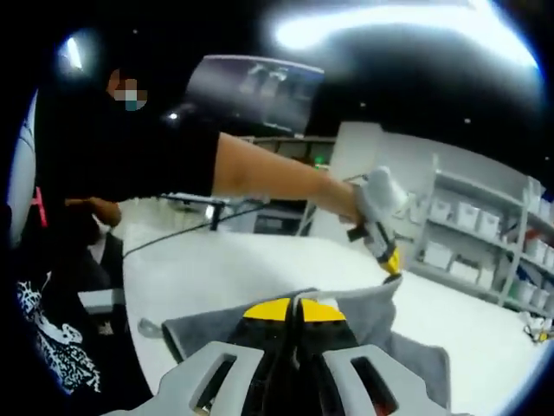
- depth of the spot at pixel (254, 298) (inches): 12.5
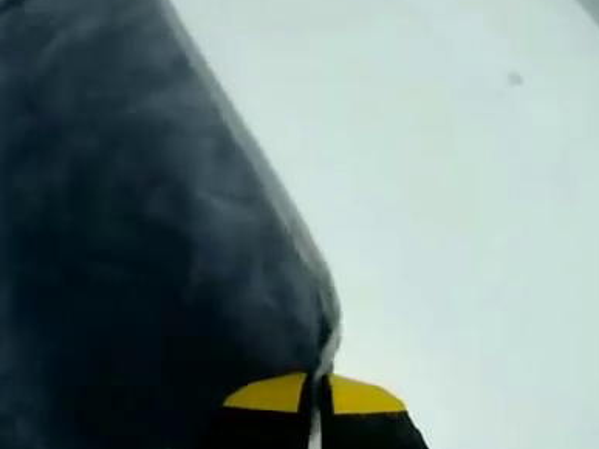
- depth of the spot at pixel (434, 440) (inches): 4.6
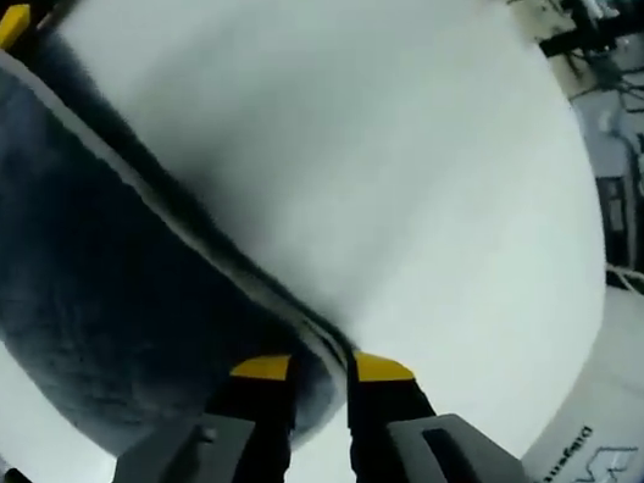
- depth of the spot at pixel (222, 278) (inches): 4.4
